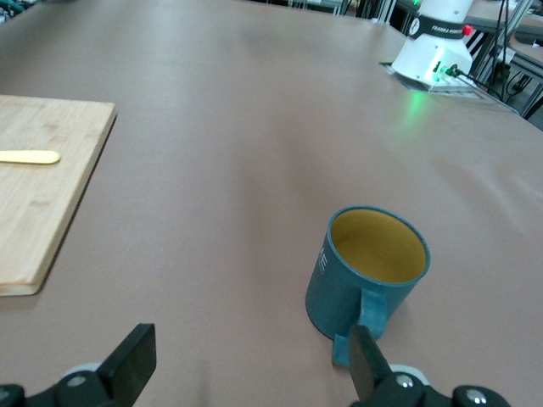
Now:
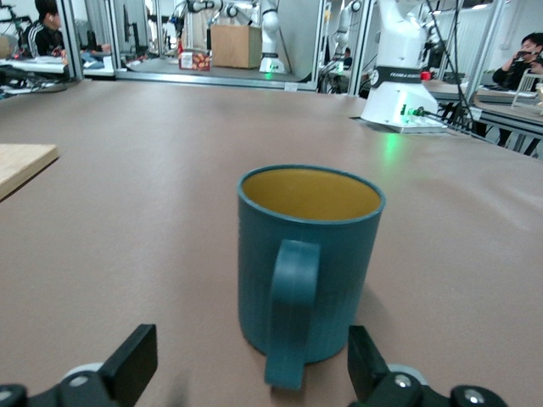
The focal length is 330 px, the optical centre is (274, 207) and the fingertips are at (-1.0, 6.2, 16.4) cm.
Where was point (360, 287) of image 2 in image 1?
[397, 306]
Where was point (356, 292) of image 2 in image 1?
[397, 310]
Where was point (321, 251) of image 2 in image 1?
[386, 297]
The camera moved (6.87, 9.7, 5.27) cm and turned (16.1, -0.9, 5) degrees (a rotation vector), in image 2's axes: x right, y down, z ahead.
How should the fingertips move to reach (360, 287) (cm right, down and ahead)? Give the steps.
Same point in image 1: (397, 306)
Lens distortion: small
Corrected for the turn = (397, 306) rotated by (-16.1, 0.9, -5) degrees = (434, 407)
Disparity in y = 407 − 287 = 120 px
Pixels from centre = 407 − 207 = 200 px
Depth = (focal length × move down − pixels from centre × move ahead) / disparity = (330 × 9.7 − 200 × 5.27) / 120 = (3201 − 1054) / 120 = 2147 / 120 = 17.9 cm
Right of the camera = (x − centre x) × depth / focal length = (360 − 274) × 17.9 / 330 = 4.7 cm
Down from the camera = (y − centre y) × depth / focal length = (287 − 207) × 17.9 / 330 = 4.3 cm
From the fingertips = (right, down, depth) − fingertips = (4.7, 4.3, 17.9) − (-1.0, 6.2, 16.4) = (5.7, -1.9, 1.5) cm
Would the fingertips close on that exact spot? no
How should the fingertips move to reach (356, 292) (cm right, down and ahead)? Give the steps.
Same point in image 1: (397, 310)
Lens distortion: small
Corrected for the turn = (397, 310) rotated by (-16.1, 0.9, -5) degrees = (435, 412)
Disparity in y = 412 − 292 = 120 px
Pixels from centre = 412 − 207 = 205 px
Depth = (focal length × move down − pixels from centre × move ahead) / disparity = (330 × 9.7 − 205 × 5.27) / 120 = (3201 − 1080.35) / 120 = 2120.65 / 120 = 17.7 cm
Right of the camera = (x − centre x) × depth / focal length = (356 − 274) × 17.7 / 330 = 4.4 cm
Down from the camera = (y − centre y) × depth / focal length = (292 − 207) × 17.7 / 330 = 4.6 cm
From the fingertips = (right, down, depth) − fingertips = (4.4, 4.6, 17.7) − (-1.0, 6.2, 16.4) = (5.4, -1.6, 1.3) cm
Would the fingertips close on that exact spot? no
